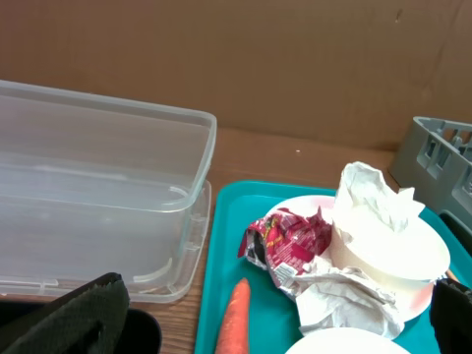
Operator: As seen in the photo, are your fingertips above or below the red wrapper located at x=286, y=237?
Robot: Below
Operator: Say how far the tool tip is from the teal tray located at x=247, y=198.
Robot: 32.4 cm
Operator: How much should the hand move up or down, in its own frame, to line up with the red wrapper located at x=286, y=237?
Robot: Down: 12.3 cm
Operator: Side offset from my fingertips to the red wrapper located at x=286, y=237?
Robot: Right: 0.7 cm
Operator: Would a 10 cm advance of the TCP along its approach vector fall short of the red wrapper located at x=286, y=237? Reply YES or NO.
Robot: YES
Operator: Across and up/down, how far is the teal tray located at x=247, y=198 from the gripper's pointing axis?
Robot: Left: 4.3 cm, down: 13.5 cm
